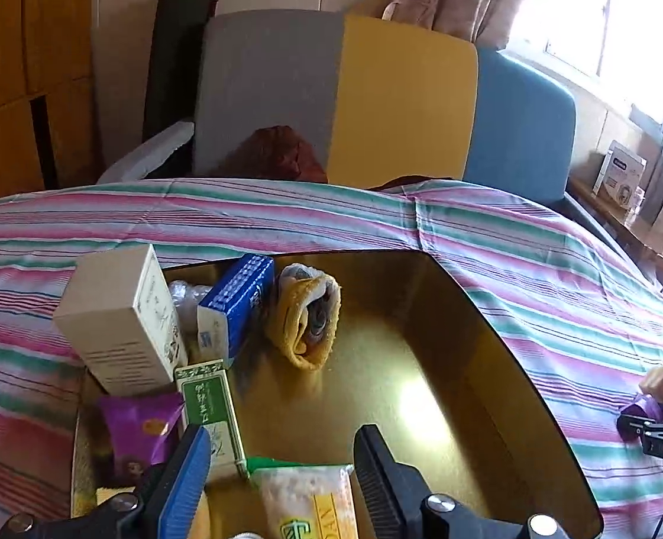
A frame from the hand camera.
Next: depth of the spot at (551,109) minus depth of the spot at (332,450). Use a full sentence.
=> The depth gap between the spot at (332,450) and the farther spot at (551,109) is 68.3 cm.
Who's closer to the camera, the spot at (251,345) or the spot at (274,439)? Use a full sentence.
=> Looking at the spot at (251,345) and the spot at (274,439), the camera sits closer to the spot at (274,439).
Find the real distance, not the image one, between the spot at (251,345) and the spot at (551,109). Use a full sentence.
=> The distance of the spot at (251,345) from the spot at (551,109) is about 112.9 cm.
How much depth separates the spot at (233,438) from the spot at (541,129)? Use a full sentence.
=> The additional distance from the camera to the spot at (541,129), beyond the spot at (233,438), is 74.2 cm.
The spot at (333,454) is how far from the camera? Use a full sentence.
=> From the lens, the spot at (333,454) is about 20.6 cm away.
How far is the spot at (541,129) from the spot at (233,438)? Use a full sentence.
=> The spot at (541,129) and the spot at (233,438) are 114.6 cm apart.
